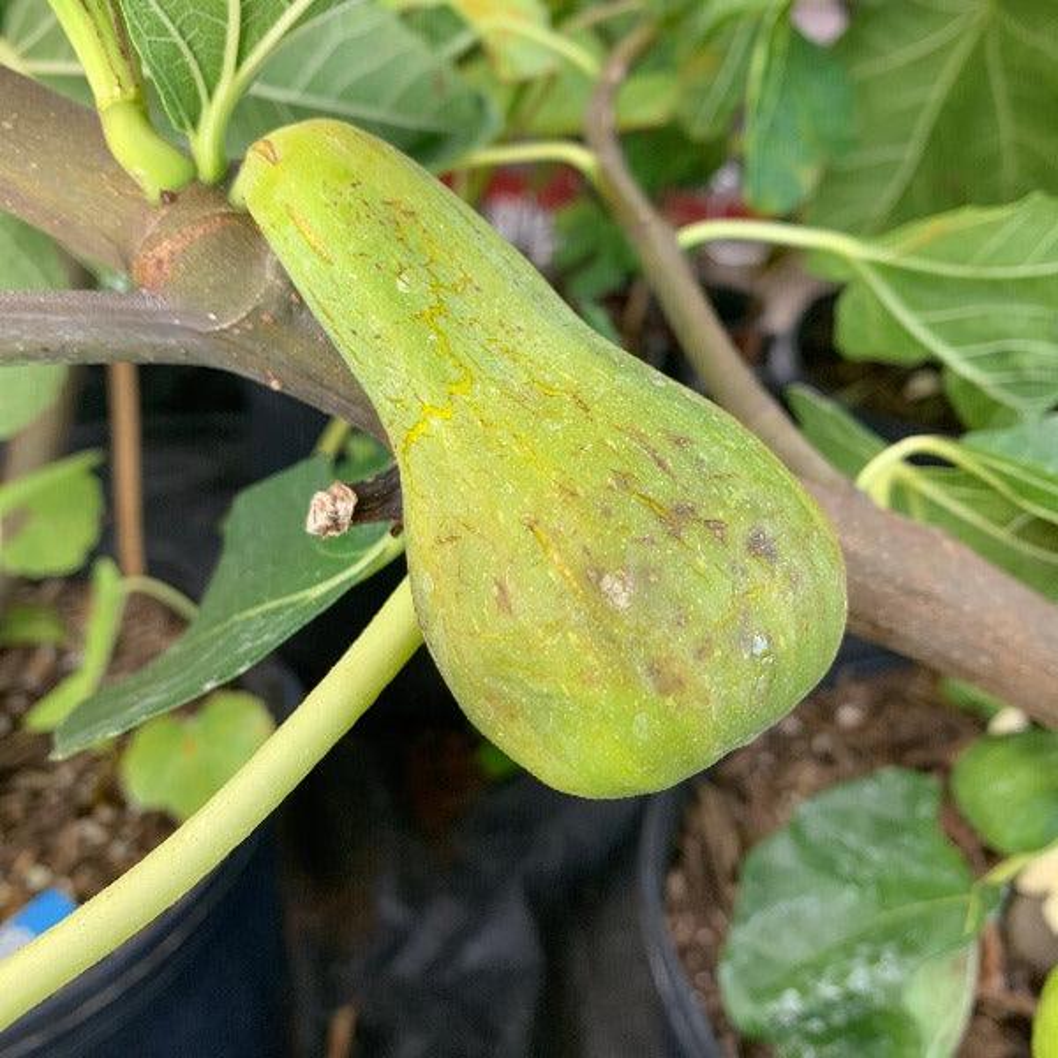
The depth of the green fig is 212 millimetres.
Physically, the green fig is about 89 millimetres in length.
The span of the green fig from edge to edge is 40 millimetres.
